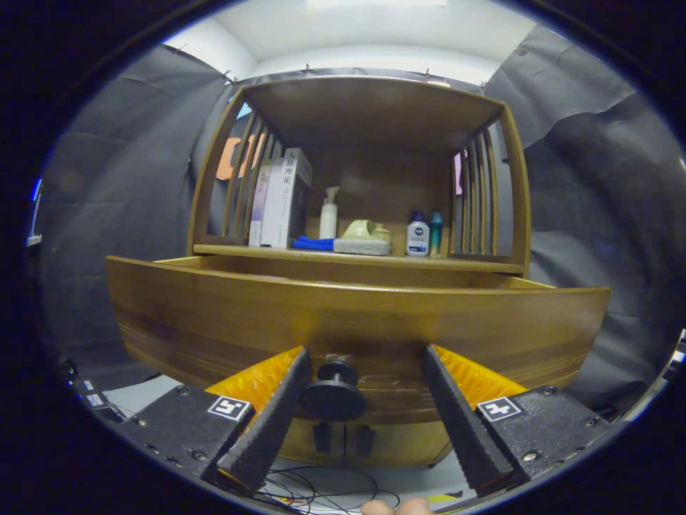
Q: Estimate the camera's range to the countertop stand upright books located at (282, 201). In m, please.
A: 0.495 metres
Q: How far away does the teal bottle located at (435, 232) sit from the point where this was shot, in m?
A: 0.607 metres
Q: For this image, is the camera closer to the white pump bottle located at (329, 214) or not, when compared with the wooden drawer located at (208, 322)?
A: No
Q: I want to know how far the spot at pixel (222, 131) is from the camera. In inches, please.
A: 12.2 inches
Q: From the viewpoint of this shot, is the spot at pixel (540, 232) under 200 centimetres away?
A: Yes
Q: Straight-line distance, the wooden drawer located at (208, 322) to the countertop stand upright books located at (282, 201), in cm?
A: 39.8 centimetres
